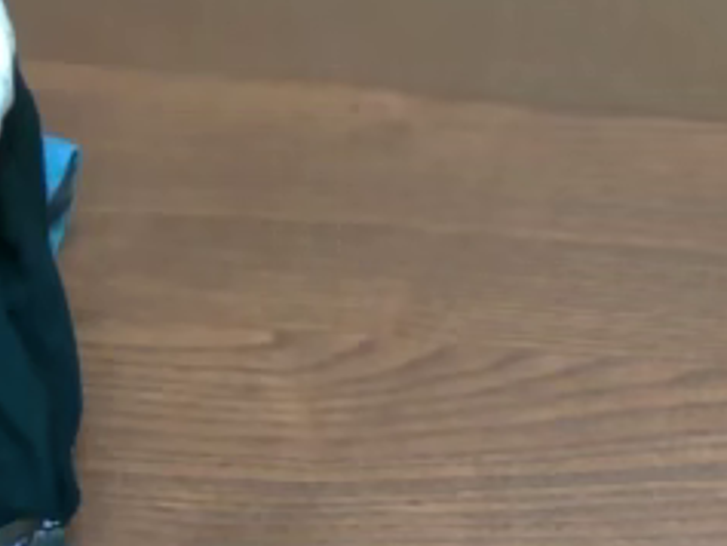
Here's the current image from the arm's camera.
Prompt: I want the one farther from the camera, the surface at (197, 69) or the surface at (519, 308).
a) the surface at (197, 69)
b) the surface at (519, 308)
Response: a

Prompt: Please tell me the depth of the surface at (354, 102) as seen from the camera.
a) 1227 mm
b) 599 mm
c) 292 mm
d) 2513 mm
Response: b

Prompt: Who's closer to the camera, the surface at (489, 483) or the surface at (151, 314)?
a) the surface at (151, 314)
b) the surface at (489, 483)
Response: b

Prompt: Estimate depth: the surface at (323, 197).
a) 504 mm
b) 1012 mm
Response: a

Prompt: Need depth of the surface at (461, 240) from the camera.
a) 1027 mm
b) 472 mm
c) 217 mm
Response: b

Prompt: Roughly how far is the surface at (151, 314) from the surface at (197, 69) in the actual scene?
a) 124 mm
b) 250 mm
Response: b

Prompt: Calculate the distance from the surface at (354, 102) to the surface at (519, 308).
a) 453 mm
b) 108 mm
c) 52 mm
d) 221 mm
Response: d

